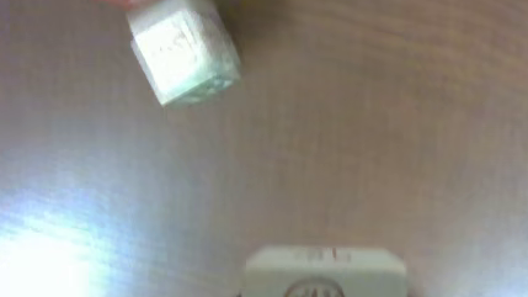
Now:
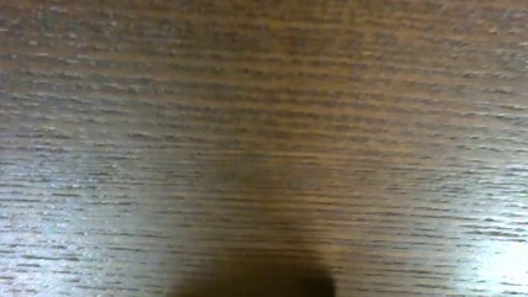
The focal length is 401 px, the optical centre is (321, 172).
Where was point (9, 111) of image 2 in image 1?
[318, 184]
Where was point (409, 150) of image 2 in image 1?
[478, 248]
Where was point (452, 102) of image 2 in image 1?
[501, 234]
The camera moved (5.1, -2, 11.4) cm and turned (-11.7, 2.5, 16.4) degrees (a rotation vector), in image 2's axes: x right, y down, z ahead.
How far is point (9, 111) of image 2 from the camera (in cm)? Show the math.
Same point in image 1: (318, 184)
Lens distortion: small
With the camera's turn undone = (318, 184) rotated by (11.7, -2.5, -16.4) degrees = (292, 105)
Shift in x = 292 - 9 = 283 px
Pixels from centre = 292 - 321 = -29 px
Depth = (focal length × move right - pixels from centre × move ahead) / shift = (401 × 5.1 - (-29) × 11.4) / 283 = (2045.1 - (-330.6)) / 283 = 2375.7 / 283 = 8.4 cm
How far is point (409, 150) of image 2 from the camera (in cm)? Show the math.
Same point in image 1: (478, 248)
Lens distortion: small
With the camera's turn undone = (478, 248) rotated by (11.7, -2.5, -16.4) degrees = (461, 122)
Shift in x = 461 - 409 = 52 px
Pixels from centre = 461 - 321 = 140 px
Depth = (focal length × move right - pixels from centre × move ahead) / shift = (401 × 5.1 - 140 × 11.4) / 52 = (2045.1 - 1596) / 52 = 449.1 / 52 = 8.6 cm
